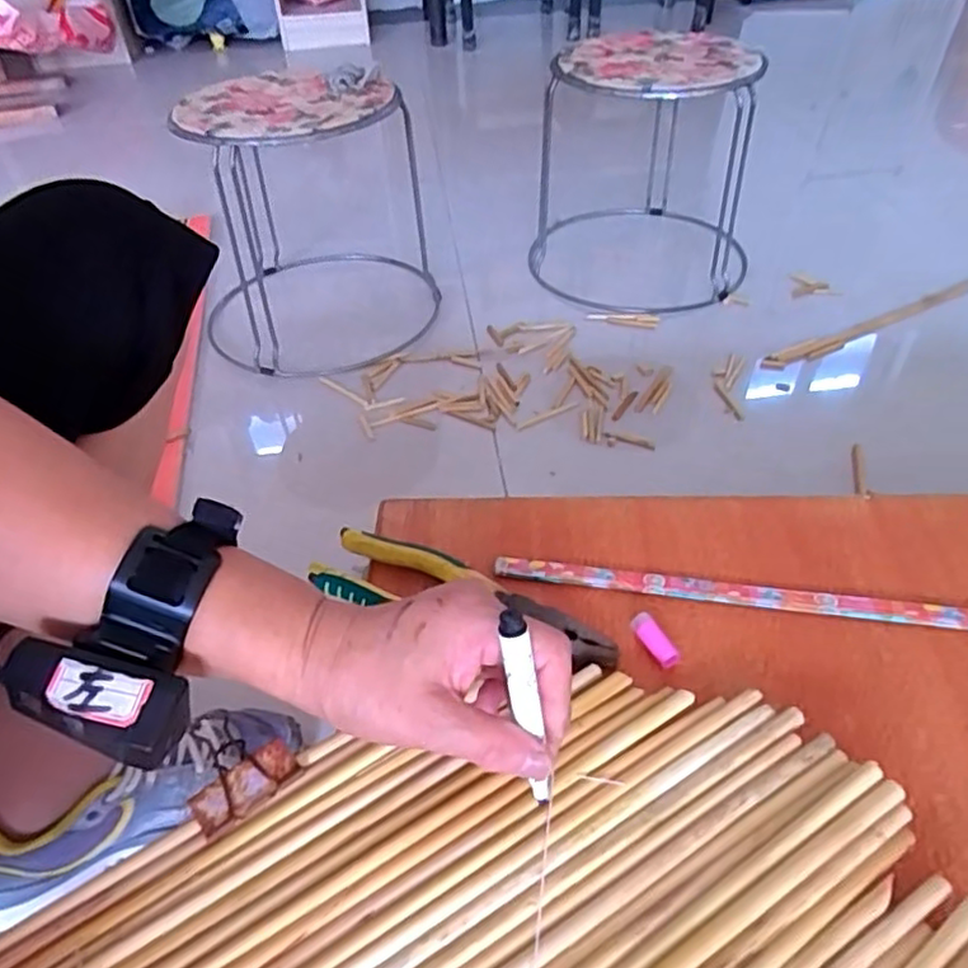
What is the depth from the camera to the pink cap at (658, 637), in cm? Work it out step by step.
Edge pixels: (635, 615), (674, 667)
True size across the view ~ 3.7 cm
Size in pixels = sqrt((674 - 635)**2 + (667 - 615)**2) = 65 px
Focal length ~ 740 px
Distance = focal length * true size / size in pixels = 740 * 3.7 / 65 = 42.1 cm
